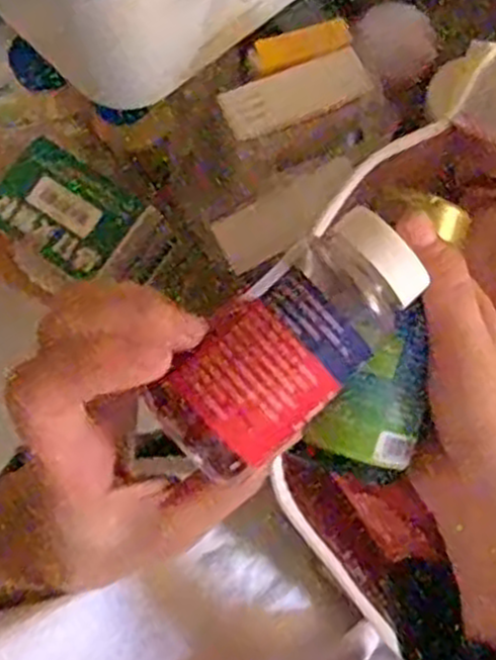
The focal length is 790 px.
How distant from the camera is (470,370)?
0.29m

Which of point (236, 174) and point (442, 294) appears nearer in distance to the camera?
point (442, 294)

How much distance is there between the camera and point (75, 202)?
54.6cm

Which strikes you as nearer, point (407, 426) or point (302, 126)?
point (407, 426)

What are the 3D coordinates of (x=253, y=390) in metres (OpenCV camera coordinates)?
(0.003, 0.019, 0.263)

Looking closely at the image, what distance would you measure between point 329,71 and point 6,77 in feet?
0.79

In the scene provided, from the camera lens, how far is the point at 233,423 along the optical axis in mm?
266

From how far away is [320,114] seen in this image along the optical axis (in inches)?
20.84

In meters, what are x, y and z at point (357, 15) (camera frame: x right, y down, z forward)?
(0.080, -0.232, 0.549)

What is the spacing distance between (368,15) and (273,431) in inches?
15.15

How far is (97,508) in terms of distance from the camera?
29.6 centimetres

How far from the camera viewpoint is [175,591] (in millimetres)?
406

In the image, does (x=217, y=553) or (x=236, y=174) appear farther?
(x=236, y=174)

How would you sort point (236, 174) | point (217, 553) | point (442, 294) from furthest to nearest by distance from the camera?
point (236, 174), point (217, 553), point (442, 294)

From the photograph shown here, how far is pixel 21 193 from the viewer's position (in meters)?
0.54

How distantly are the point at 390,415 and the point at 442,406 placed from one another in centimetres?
2.1

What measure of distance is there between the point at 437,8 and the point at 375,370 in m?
0.35

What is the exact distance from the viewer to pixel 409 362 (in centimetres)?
30.6

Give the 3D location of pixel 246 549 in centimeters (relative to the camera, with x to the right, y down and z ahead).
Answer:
(0.2, 11.8, 45.9)

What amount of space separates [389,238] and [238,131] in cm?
26.9

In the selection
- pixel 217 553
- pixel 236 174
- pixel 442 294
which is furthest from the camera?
pixel 236 174

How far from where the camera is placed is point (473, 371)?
0.29 metres
